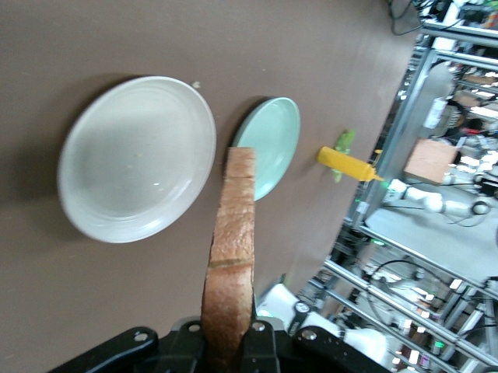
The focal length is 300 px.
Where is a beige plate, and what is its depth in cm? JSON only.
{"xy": [135, 160], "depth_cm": 33.9}
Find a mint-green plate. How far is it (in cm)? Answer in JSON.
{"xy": [275, 139], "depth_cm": 57.9}
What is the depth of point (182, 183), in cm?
41.2
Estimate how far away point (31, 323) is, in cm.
33.1
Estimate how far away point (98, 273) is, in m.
0.377
